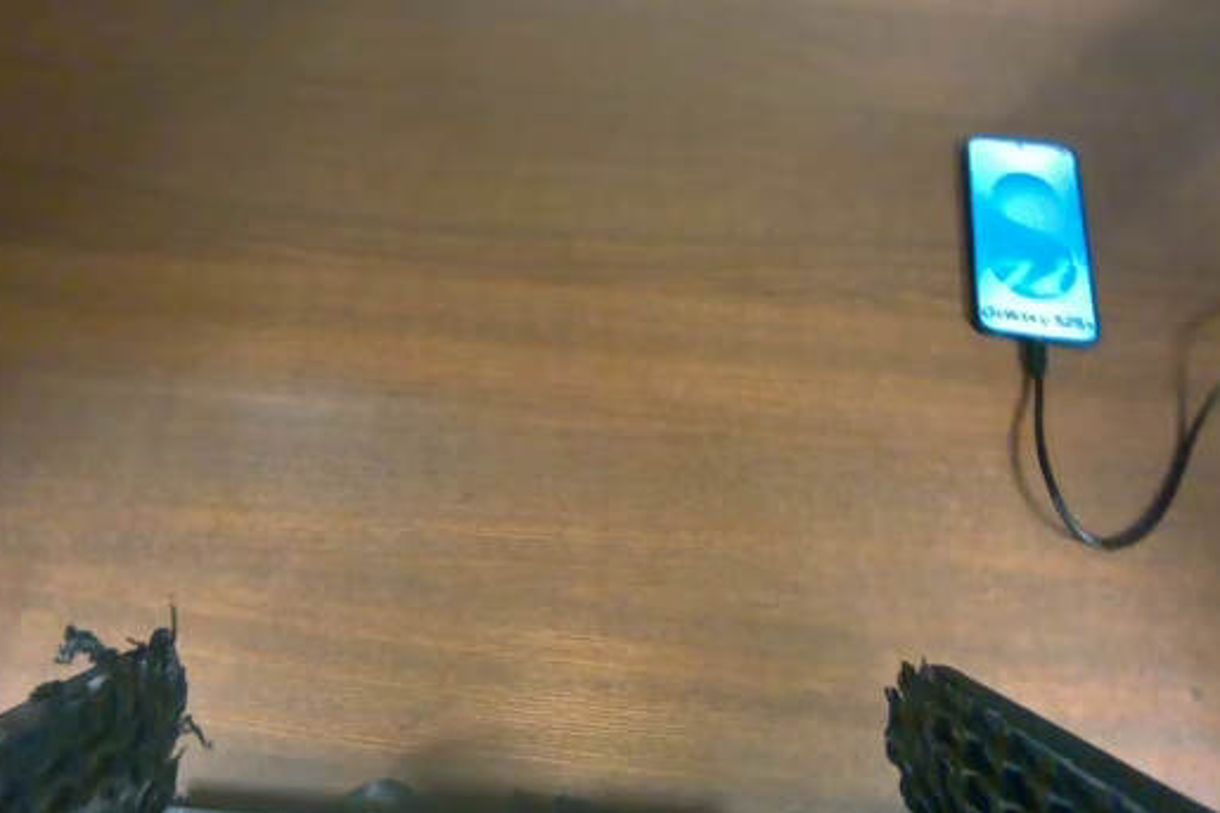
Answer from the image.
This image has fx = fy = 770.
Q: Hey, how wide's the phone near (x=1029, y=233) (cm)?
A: 7.8 cm
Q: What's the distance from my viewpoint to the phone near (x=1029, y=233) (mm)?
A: 510 mm
